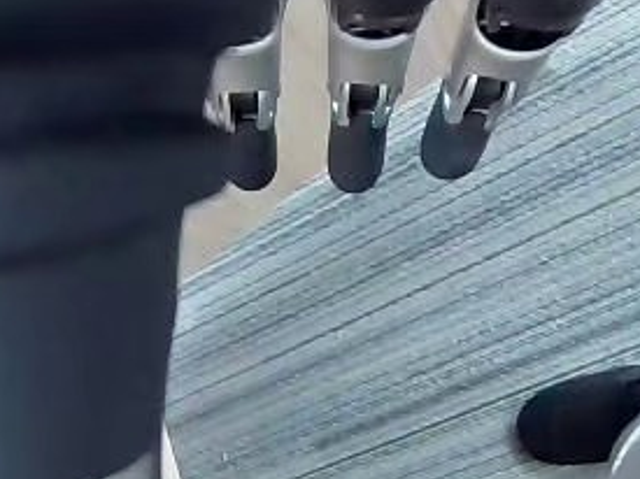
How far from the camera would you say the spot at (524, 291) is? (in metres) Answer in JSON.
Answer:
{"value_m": 0.624}
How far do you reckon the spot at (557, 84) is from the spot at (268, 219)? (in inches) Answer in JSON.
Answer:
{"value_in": 11.4}
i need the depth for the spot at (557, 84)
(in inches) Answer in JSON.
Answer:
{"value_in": 26.3}
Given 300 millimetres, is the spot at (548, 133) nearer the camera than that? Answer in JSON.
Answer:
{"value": false}
